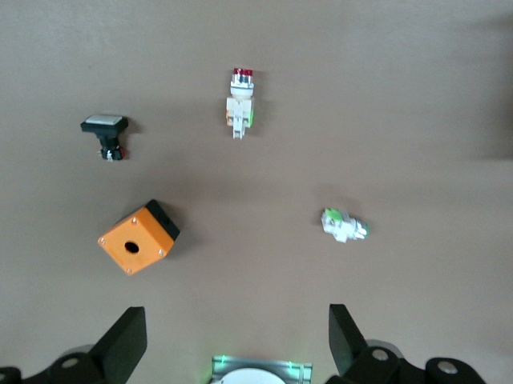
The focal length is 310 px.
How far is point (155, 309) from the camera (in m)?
0.578
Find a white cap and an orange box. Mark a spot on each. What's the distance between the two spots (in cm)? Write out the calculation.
White cap: at (105, 128), depth ~ 40.7 cm
Orange box: at (138, 238), depth ~ 43.4 cm
Offset across the image ~ 15.2 cm
Depth offset = 43.4 - 40.7 = 2.7 cm
Straight-line distance = sqrt(offset across the image**2 + depth offset**2) = sqrt(15.2**2 + 2.7**2) = 15.4 cm
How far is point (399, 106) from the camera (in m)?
0.392
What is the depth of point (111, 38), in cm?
39.0
